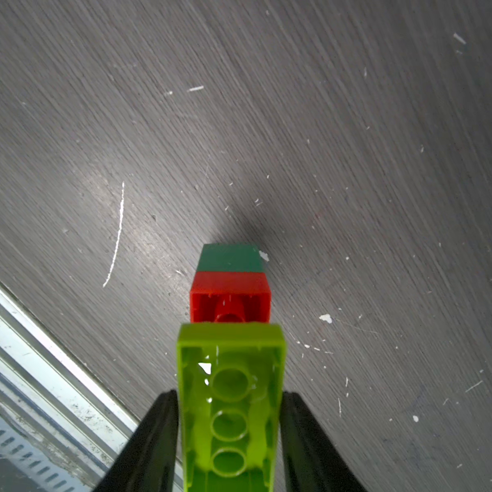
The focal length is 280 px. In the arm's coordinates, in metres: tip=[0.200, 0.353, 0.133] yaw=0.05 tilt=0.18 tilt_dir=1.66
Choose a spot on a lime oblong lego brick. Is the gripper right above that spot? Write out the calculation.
Lime oblong lego brick: at (230, 382)
Where the gripper would land: (236, 405)
Gap right in the picture ≈ -0.002 m
Gap up in the picture ≈ 0.019 m
Picture right, in the arm's axes = (cos(yaw), sin(yaw)) = (cos(0.05), sin(0.05)) = (0.999, 0.050)
Picture up, in the arm's axes = (-sin(yaw), cos(yaw)) = (-0.050, 0.999)
Move = gap right × picture right + gap up × picture up = -0.002 × (0.999, 0.050) + 0.019 × (-0.050, 0.999) = (-0.003, 0.019) m
New position = tip + move = (0.200, 0.353) + (-0.003, 0.019) = (0.197, 0.372) m
Length of the move = √((-0.003)² + 0.019²) = 0.019 m
Lined up (within 0.02 m)? 0.019 < 0.02, so yes
